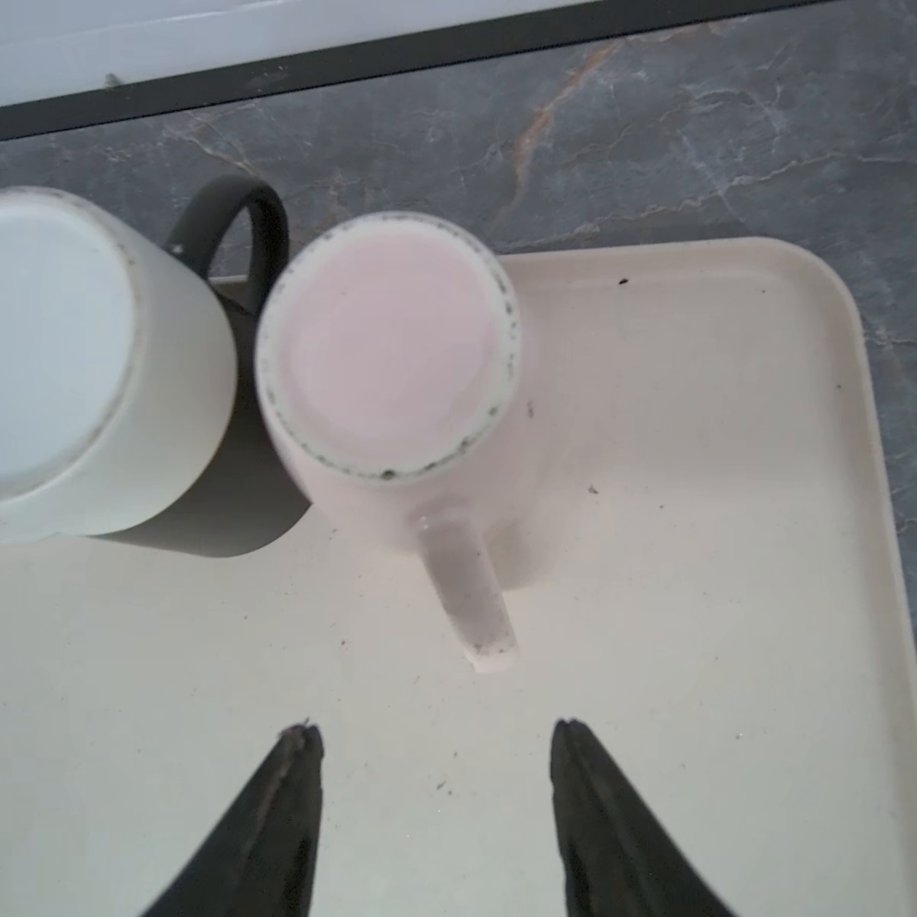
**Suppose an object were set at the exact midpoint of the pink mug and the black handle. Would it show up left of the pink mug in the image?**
yes

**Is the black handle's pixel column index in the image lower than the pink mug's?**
yes

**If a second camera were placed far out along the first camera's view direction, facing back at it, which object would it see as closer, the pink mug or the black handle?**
the black handle

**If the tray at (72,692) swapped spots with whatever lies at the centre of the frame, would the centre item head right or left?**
left

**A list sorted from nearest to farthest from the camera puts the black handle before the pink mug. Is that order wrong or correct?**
wrong

